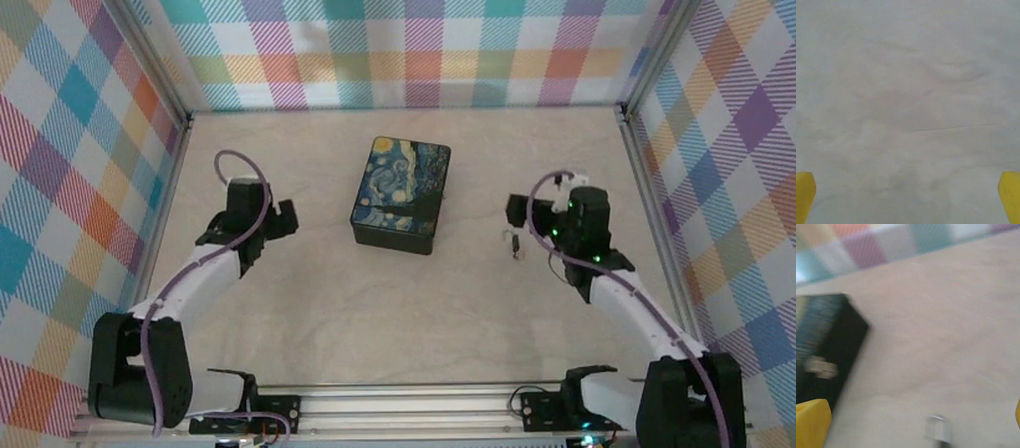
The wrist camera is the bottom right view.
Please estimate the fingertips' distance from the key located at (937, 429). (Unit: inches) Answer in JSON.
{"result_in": 6}
